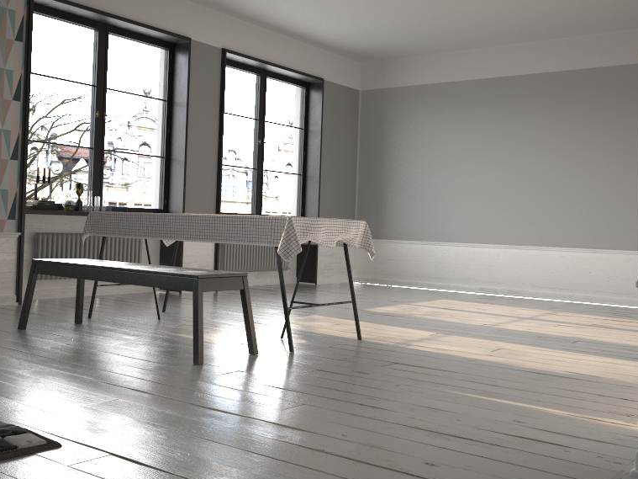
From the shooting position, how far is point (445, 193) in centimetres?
937

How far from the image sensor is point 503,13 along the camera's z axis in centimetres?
762

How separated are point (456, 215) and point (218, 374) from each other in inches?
242

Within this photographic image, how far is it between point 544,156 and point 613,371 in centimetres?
495

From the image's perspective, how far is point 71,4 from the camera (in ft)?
21.2

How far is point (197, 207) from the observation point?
781 centimetres

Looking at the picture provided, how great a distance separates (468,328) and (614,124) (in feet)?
12.4

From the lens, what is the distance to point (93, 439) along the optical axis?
2.47 metres

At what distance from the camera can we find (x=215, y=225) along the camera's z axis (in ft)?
15.2

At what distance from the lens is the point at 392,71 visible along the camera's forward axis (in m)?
9.85

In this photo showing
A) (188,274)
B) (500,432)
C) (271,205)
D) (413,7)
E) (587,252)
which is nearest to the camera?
(500,432)

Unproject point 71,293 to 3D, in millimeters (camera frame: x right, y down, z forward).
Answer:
(-2302, 500, 6948)

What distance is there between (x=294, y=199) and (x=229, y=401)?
6720 mm

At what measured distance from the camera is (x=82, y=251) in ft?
22.7

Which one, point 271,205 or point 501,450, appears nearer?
point 501,450

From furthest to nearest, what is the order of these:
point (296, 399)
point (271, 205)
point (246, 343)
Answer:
1. point (271, 205)
2. point (246, 343)
3. point (296, 399)

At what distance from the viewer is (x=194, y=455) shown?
2360 mm

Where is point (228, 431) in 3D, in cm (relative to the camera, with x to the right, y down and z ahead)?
(-32, 67, 264)

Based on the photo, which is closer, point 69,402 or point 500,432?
point 500,432

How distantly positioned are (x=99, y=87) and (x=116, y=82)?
1555 inches

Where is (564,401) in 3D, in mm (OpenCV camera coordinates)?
(1080, 713, 3292)

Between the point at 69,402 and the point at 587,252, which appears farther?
the point at 587,252

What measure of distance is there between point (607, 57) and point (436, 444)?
22.5 ft
